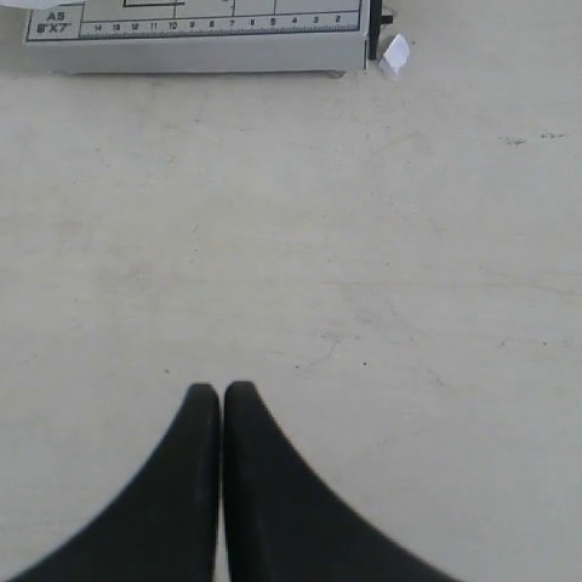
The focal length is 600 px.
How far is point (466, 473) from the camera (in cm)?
26.4
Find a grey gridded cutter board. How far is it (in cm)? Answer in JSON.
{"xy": [92, 35], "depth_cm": 31.0}
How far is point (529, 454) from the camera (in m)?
0.26
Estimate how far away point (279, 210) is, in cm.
30.8
